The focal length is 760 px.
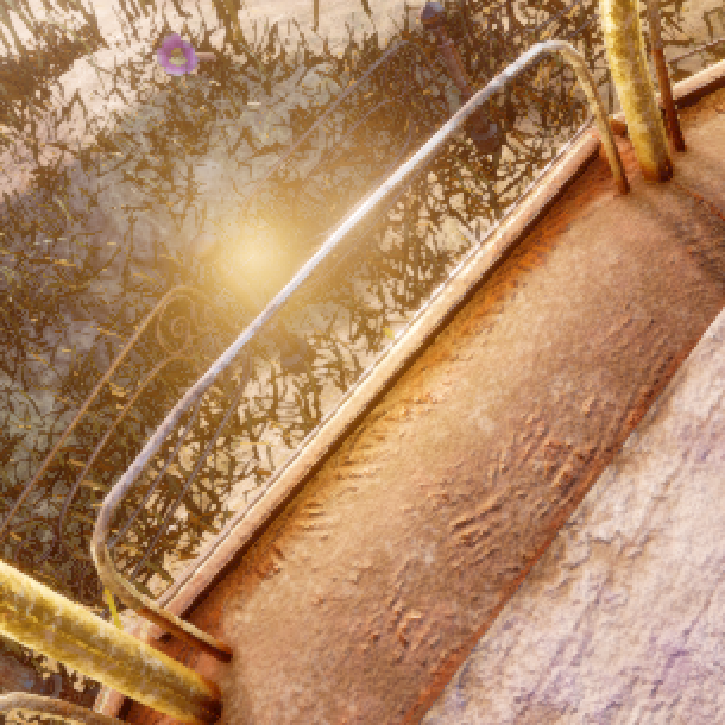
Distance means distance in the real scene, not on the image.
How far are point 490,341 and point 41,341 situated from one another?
453 centimetres

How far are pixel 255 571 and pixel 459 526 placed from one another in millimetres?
569

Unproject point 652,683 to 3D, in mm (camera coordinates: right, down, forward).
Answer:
(585, 622, 1706)

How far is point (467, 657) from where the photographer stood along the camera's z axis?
189 cm

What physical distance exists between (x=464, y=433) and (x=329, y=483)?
1.33ft

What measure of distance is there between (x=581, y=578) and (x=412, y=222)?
3780 mm

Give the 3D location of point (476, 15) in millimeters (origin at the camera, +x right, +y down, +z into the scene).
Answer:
(970, -2936, 5994)

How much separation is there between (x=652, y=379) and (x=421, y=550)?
75cm

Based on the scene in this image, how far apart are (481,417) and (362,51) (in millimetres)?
4972

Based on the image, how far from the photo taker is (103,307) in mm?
5840

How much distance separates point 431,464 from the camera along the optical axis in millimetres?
2105

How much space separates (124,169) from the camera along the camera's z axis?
239 inches

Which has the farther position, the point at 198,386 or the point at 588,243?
the point at 588,243

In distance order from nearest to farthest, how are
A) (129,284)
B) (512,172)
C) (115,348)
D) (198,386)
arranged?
(198,386), (512,172), (115,348), (129,284)

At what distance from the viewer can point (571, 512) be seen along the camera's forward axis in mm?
2005

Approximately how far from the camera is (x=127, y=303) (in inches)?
216

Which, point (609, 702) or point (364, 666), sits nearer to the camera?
point (609, 702)

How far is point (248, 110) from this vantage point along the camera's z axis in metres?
6.17

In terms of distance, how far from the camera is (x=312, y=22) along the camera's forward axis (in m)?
6.52

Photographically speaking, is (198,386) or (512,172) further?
(512,172)

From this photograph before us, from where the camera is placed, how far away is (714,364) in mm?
1964

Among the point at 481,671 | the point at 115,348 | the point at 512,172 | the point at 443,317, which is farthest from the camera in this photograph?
the point at 115,348

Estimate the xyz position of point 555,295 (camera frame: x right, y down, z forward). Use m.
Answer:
(0.56, -0.21, 2.22)
